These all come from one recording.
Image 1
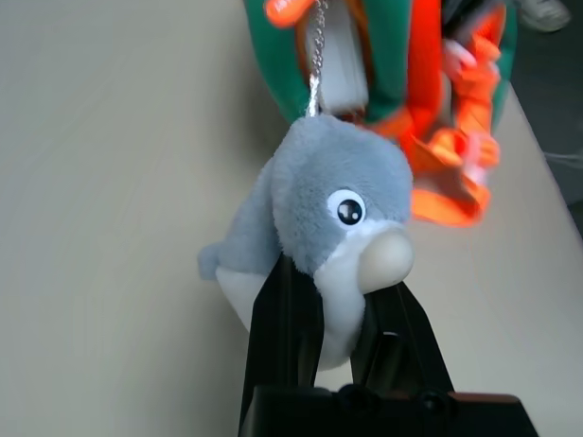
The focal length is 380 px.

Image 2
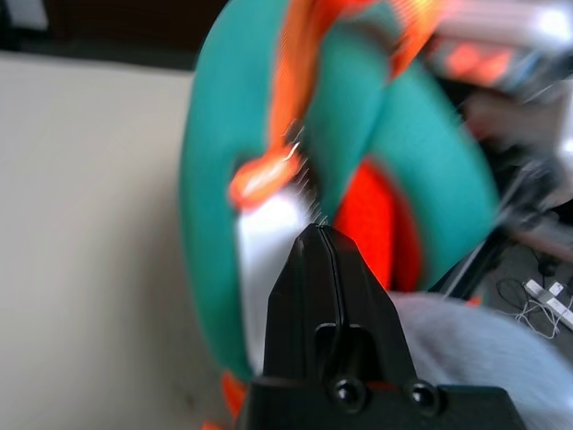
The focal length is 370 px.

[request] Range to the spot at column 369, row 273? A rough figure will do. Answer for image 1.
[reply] Approximately 10 centimeters.
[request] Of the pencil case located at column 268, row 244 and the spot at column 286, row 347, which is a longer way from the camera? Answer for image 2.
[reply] The pencil case located at column 268, row 244.
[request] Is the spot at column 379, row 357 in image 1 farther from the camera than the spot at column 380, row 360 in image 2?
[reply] Yes.
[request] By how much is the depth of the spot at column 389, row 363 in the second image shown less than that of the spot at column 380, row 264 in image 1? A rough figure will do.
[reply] 2 centimeters.
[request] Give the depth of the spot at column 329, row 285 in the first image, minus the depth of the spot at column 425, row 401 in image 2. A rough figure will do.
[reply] 4 centimeters.
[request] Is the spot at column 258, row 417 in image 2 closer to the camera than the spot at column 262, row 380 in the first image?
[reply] Yes.
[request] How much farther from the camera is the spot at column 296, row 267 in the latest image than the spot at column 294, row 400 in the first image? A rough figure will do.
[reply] 4 centimeters.
